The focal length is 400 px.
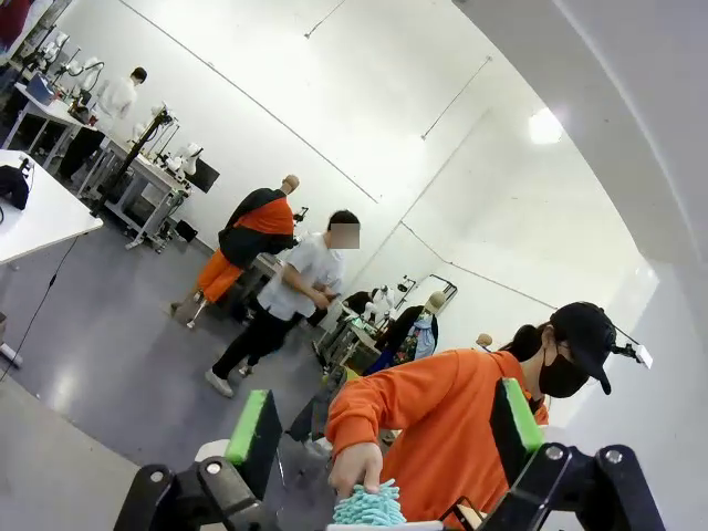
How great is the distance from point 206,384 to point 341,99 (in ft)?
16.644

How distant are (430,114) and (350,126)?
143.0cm

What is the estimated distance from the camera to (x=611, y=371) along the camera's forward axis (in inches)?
76.25

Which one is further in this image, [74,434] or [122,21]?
[122,21]

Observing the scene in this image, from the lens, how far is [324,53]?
5.884 metres

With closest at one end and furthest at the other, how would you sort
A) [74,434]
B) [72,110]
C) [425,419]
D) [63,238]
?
[425,419]
[63,238]
[74,434]
[72,110]

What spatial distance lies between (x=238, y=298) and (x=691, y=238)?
15.634ft

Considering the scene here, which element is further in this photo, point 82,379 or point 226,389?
point 226,389

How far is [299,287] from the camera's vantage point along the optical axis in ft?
10.799

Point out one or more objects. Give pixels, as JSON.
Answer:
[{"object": "duster", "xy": [368, 507]}]

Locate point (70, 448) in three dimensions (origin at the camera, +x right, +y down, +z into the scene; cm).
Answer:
(-145.4, 81.0, 149.6)

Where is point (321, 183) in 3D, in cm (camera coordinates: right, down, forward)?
(-68.3, -172.4, 651.0)

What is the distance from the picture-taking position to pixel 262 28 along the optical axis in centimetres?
561.3

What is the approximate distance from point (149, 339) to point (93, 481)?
68.91 inches

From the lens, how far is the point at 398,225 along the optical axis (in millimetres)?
6899

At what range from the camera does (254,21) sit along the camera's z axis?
555.9 centimetres

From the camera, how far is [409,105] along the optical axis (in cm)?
632.7

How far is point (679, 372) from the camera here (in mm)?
2200
